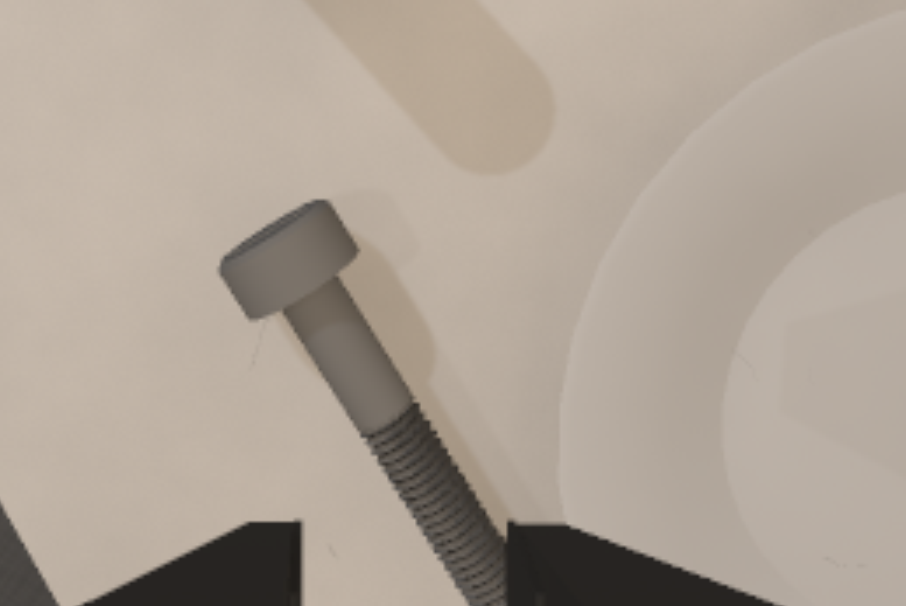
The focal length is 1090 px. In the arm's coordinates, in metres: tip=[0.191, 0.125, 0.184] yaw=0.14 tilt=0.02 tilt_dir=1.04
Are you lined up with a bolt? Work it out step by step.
Bolt: pixel (369, 387)
Spot straight below the gripper: (365, 359)
Error right in the picture ≈ 0.001 m
Error up in the picture ≈ -0.006 m
Picture right, in the arm's axes = (cos(yaw), sin(yaw)) = (cos(0.14), sin(0.14)) = (0.990, 0.140)
Picture up, in the arm's axes = (-sin(yaw), cos(yaw)) = (-0.140, 0.990)
Move = error right × picture right + error up × picture up = 0.001 × (0.990, 0.140) + (-0.006) × (-0.140, 0.990) = (0.002, -0.006) m
New position = tip + move = (0.191, 0.125) + (0.002, -0.006) = (0.193, 0.119) m
Distance to move = √(0.002² + (-0.006)²) = 0.006 m
Lined up (within 0.02 m)? 0.006 < 0.02, so yes
